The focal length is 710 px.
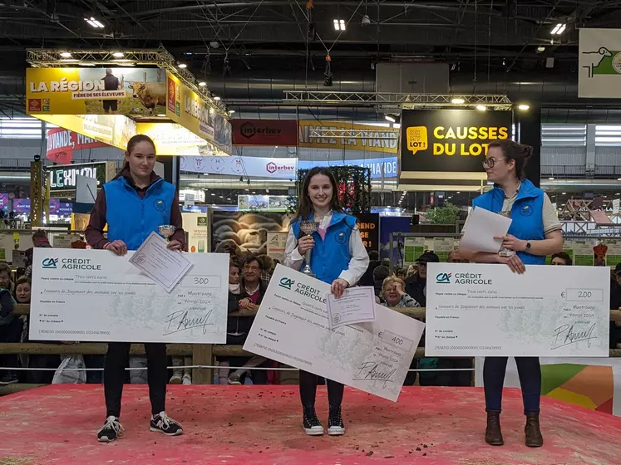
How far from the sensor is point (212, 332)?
136 inches

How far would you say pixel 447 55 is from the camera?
14.9m

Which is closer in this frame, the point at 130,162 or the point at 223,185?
the point at 130,162

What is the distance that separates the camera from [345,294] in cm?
342

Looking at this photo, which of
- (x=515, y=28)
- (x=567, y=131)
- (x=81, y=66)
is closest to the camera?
(x=81, y=66)

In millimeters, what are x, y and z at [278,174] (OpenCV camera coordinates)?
(-1260, -2245, 27547)

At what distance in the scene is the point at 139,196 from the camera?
3.38 m

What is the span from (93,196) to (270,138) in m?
5.38

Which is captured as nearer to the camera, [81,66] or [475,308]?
[475,308]

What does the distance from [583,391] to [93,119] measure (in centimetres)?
1044

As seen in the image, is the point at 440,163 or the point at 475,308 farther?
the point at 440,163

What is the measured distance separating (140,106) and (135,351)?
6689 mm

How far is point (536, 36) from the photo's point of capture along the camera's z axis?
13.0m

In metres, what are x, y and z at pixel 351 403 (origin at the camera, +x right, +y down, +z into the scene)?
(0.24, 1.02, 4.23)

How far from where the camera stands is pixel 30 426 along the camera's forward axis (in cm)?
352

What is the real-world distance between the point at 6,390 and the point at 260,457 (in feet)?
8.49

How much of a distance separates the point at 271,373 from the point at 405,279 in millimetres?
3313

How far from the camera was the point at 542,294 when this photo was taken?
3.35 m

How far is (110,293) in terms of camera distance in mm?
3408

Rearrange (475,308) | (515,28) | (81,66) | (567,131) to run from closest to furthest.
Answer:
(475,308)
(81,66)
(515,28)
(567,131)

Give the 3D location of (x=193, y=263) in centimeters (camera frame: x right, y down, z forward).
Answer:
(-57, 15, 345)

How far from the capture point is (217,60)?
53.3ft

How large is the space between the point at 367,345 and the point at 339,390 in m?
0.26
